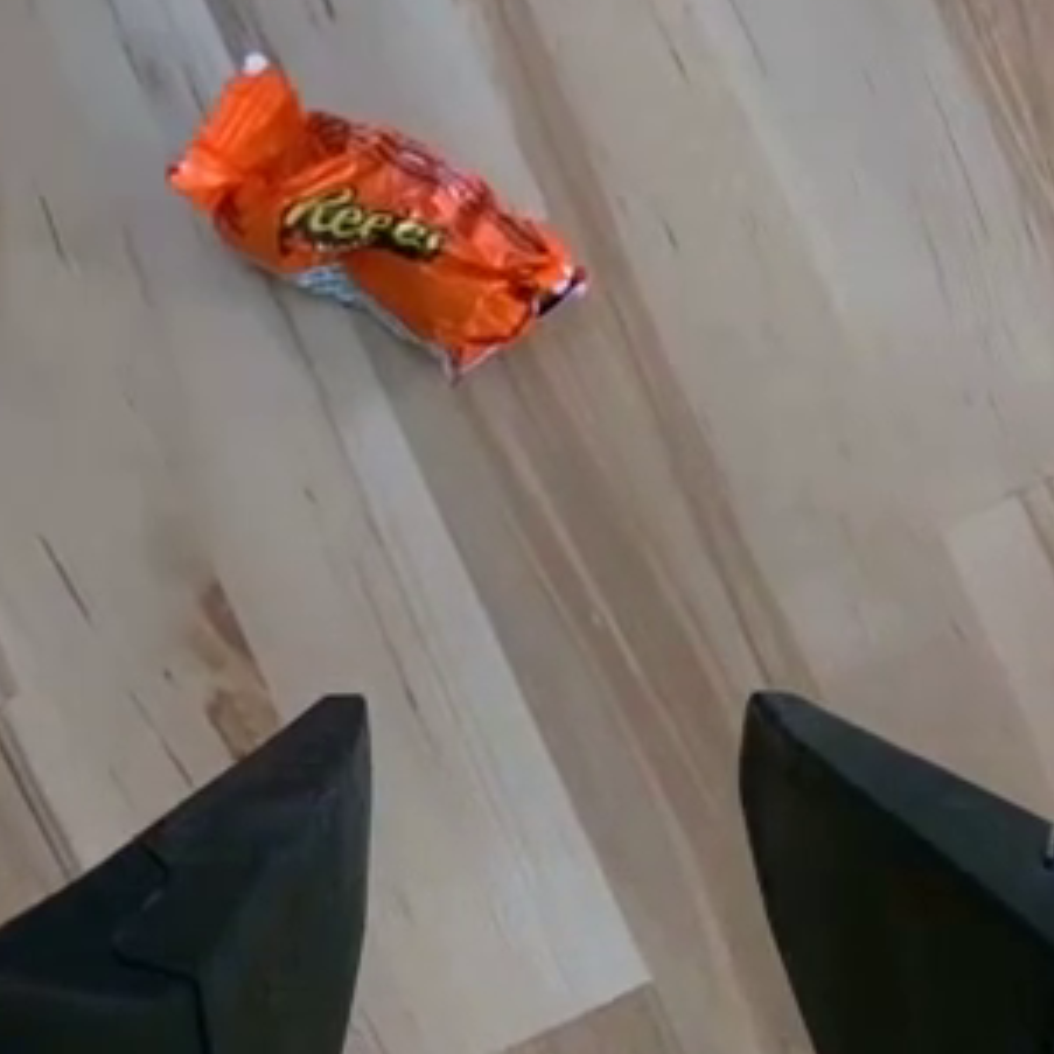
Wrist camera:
What would a ruler say the single orange candy is, lengthwise? Reply in plain English.
Answer:
The overall length of the single orange candy works out to 7.1 centimeters.
need width of the single orange candy
Reply in plain English.
Answer:
A gripper closing on the single orange candy needs an opening of about 3.2 centimeters.
How far away does the single orange candy sit from the point where this was shot? Reply in plain English.
Answer:
Seen from the camera, the single orange candy lies at a depth of 20.4 centimeters.
